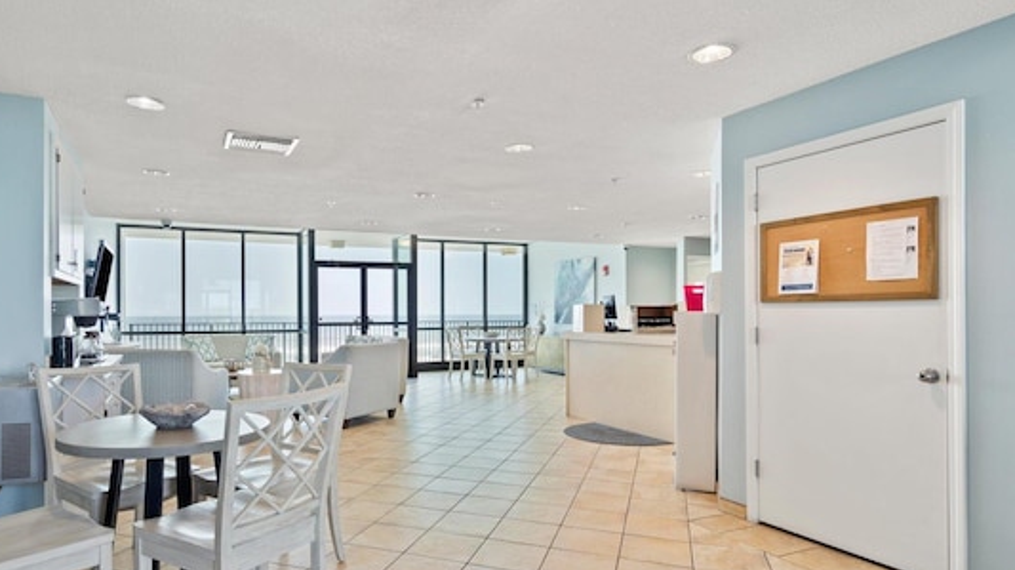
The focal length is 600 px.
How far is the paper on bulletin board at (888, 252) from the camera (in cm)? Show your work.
Endpoints: (891, 219), (891, 281)
Actual size ≈ 28.5 cm
Apparent size = 281 - 219 = 62 px
Distance from the camera = focal length · actual size / apparent size = 600 · 28.5 / 62 = 275.8 cm
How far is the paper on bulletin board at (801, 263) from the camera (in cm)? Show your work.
Endpoints: (798, 240), (798, 295)
Actual size ≈ 28.7 cm
Apparent size = 295 - 240 = 55 px
Distance from the camera = focal length · actual size / apparent size = 600 · 28.7 / 55 = 313.1 cm
